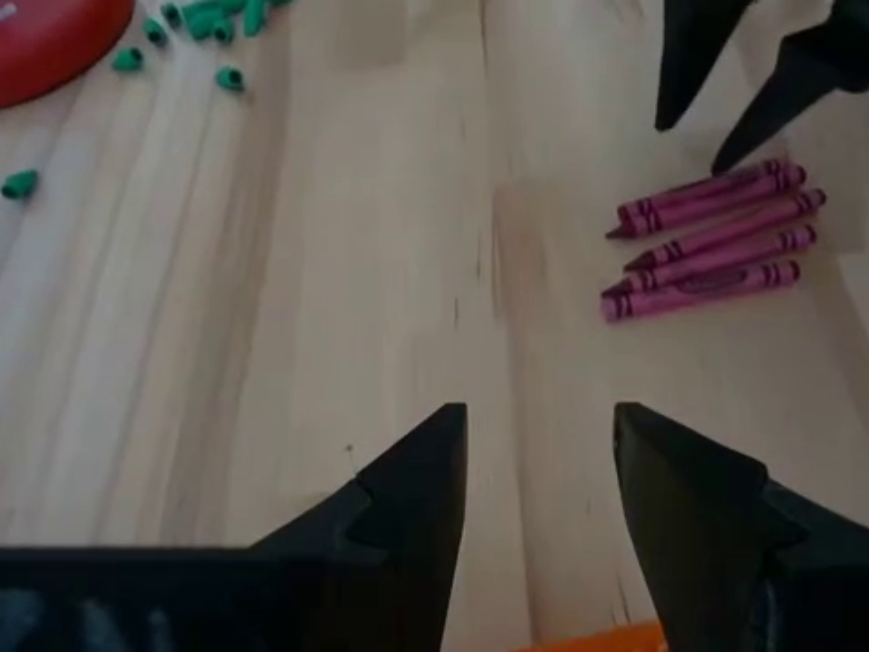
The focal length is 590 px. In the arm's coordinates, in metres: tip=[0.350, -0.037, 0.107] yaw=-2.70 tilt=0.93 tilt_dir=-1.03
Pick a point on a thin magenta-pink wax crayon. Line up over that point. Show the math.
Thin magenta-pink wax crayon: pixel (754, 279)
Spot straight below the gripper: (571, 558)
Offset right in the picture ≈ 0.081 m
Offset up in the picture ≈ 0.103 m
Picture right, in the arm's axes = (cos(yaw), sin(yaw)) = (cos(-2.70), sin(-2.70)) = (-0.904, -0.427)
Picture up, in the arm's axes = (-sin(yaw), cos(yaw)) = (0.427, -0.904)
Move = offset right × picture right + offset up × picture up = 0.081 × (-0.904, -0.427) + 0.103 × (0.427, -0.904) = (-0.029, -0.128) m
Target = tip + move = (0.350, -0.037) + (-0.029, -0.128) = (0.321, -0.165) m
Length of the move = √((-0.029)² + (-0.128)²) = 0.131 m
Lined up to begin with (within 0.02 m)? 0.131 ≥ 0.02, so no
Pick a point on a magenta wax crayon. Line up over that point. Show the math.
Magenta wax crayon: pixel (721, 183)
Spot straight below the gripper: (571, 558)
Offset right in the picture ≈ 0.078 m
Offset up in the picture ≈ 0.153 m
Picture right, in the arm's axes = (cos(yaw), sin(yaw)) = (cos(-2.70), sin(-2.70)) = (-0.904, -0.427)
Picture up, in the arm's axes = (-sin(yaw), cos(yaw)) = (0.427, -0.904)
Move = offset right × picture right + offset up × picture up = 0.078 × (-0.904, -0.427) + 0.153 × (0.427, -0.904) = (-0.005, -0.172) m
Target = tip + move = (0.350, -0.037) + (-0.005, -0.172) = (0.345, -0.209) m
Length of the move = √((-0.005)² + (-0.172)²) = 0.172 m
Lined up to begin with (within 0.02 m)? 0.172 ≥ 0.02, so no
